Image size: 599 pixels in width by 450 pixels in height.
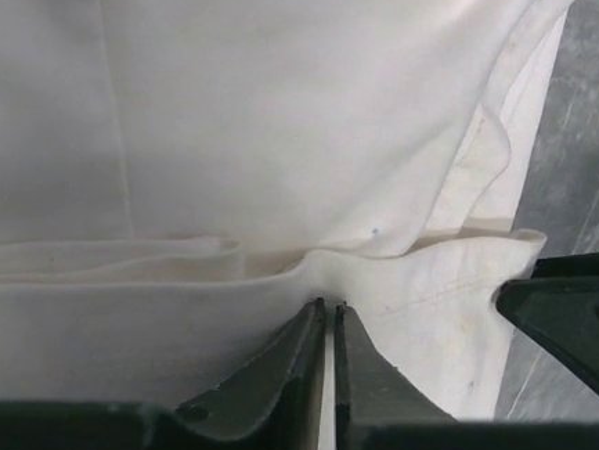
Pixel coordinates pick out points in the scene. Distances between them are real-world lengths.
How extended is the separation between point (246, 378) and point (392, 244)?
0.251ft

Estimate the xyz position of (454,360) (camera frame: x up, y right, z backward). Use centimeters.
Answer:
(-5.2, 5.9, -20.0)

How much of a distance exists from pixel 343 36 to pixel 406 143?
0.109 ft

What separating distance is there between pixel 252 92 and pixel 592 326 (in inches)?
5.84

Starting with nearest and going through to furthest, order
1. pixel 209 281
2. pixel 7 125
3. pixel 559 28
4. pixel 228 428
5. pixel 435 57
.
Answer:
pixel 228 428
pixel 7 125
pixel 209 281
pixel 435 57
pixel 559 28

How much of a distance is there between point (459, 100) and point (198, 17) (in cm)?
7.6

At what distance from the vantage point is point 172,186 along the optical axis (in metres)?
0.115

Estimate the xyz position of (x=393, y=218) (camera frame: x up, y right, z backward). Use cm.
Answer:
(0.2, 2.7, -15.3)

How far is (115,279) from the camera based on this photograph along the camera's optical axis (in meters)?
0.110

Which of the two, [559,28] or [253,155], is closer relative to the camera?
[253,155]

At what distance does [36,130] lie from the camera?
0.322 ft

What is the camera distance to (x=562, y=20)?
0.183m

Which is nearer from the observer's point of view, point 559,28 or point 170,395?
point 170,395

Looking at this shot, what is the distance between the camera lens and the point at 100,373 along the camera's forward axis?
11.3cm

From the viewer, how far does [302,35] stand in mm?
122

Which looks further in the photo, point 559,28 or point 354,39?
point 559,28

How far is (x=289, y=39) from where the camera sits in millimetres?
120

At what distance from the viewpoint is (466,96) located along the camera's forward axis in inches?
5.90

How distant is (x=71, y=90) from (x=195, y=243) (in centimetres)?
3.8

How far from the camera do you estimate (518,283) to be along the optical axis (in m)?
0.195

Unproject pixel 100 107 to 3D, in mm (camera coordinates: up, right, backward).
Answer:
(21, -36, -103)

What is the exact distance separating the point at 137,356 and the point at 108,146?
0.144 feet

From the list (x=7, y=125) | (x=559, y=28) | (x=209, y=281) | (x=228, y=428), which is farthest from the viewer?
(x=559, y=28)
